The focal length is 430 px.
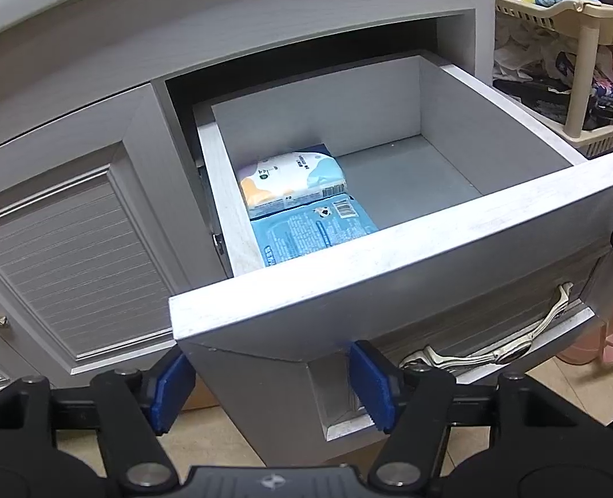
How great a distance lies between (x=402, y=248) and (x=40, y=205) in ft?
1.10

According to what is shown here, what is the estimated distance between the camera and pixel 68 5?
0.749ft

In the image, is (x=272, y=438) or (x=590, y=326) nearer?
(x=272, y=438)

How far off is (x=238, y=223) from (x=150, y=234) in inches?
6.97

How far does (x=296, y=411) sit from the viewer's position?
17.9 centimetres

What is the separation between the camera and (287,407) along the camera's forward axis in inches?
6.82

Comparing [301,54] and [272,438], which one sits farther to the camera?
[301,54]

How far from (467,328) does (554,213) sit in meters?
0.07

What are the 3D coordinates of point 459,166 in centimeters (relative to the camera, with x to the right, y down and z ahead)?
(16.2, -8.5, 42.3)

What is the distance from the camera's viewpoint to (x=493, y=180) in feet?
1.21

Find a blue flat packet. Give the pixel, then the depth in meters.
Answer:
[311,230], 0.380 meters

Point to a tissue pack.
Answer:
(291, 184)

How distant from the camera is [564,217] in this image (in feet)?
0.47

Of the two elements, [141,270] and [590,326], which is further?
[141,270]

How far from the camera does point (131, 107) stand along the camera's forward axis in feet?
0.99

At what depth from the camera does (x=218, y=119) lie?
1.262 ft

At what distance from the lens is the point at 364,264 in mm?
133

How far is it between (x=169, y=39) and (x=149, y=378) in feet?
0.86

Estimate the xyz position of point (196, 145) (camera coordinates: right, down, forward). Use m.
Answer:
(-0.103, -0.098, 0.385)
